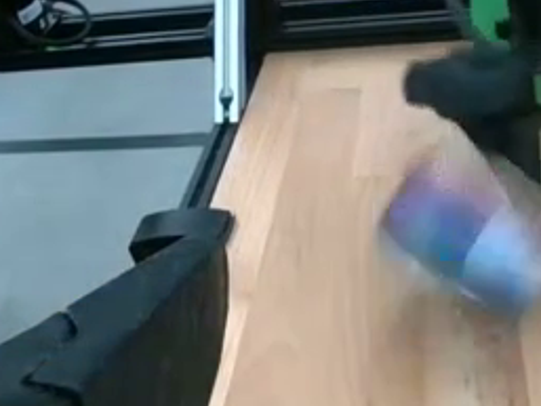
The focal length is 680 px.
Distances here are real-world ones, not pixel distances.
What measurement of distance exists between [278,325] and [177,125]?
5.798 feet

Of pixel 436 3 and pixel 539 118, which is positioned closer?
pixel 539 118

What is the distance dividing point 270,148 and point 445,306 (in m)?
0.189

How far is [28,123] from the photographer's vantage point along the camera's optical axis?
225.2cm

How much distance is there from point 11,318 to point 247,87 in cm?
120.5

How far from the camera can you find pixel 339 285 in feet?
1.232

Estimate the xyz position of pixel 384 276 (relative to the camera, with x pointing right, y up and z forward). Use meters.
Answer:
(0.063, -0.040, 0.374)

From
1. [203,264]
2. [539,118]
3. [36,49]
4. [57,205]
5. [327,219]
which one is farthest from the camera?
[57,205]

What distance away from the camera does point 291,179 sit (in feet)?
1.496

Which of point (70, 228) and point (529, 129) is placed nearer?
point (529, 129)

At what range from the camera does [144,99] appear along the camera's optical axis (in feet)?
7.370

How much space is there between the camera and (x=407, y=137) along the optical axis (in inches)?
18.39

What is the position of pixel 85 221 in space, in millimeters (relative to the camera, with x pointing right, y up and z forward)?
(-465, -43, 1798)

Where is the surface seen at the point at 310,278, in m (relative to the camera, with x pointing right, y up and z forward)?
(0.023, -0.041, 0.384)

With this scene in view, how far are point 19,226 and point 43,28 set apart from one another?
1.272m

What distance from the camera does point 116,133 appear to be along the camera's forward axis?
2.111 m

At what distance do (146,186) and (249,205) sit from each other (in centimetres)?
146.4

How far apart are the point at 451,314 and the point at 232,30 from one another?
0.293m

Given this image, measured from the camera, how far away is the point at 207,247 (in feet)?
0.322

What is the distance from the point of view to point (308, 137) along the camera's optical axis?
0.489m

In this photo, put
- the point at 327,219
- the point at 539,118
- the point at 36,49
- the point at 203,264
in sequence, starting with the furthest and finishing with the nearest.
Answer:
the point at 36,49 → the point at 327,219 → the point at 539,118 → the point at 203,264

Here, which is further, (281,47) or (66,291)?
(66,291)

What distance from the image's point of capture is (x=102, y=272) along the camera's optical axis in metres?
1.637
